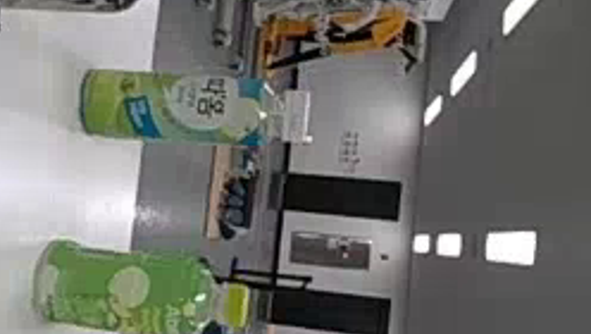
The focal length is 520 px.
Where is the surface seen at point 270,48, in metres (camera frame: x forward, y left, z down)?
(6.074, 0.309, -1.360)

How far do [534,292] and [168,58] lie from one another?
10.937ft

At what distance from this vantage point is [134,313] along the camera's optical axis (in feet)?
1.106

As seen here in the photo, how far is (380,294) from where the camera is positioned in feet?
30.093

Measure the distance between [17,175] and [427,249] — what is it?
8286 mm

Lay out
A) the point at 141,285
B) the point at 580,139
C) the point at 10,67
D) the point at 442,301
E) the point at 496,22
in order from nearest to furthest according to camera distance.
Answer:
the point at 10,67 → the point at 141,285 → the point at 580,139 → the point at 496,22 → the point at 442,301

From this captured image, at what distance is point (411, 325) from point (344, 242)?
5.910 feet

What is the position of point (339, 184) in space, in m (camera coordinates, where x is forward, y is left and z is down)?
(9.479, -0.764, 0.335)

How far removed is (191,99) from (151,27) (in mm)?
189

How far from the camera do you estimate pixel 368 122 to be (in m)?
9.548

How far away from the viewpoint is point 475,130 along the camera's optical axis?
6508 millimetres

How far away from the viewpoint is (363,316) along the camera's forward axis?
29.991 feet

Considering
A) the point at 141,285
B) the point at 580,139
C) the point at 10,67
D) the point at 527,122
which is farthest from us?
the point at 527,122

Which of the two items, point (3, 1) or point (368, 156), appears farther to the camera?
point (368, 156)

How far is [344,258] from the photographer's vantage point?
931.8 cm

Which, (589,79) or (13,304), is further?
(589,79)

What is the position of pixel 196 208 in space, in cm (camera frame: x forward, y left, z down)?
(398.7, 78.3, 32.9)

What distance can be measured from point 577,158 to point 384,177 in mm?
5558

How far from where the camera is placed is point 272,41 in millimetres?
6014

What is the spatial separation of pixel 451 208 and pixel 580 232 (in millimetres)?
3444

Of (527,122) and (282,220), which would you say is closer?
(527,122)

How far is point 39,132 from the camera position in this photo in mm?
334

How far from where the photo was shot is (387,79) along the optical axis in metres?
9.672
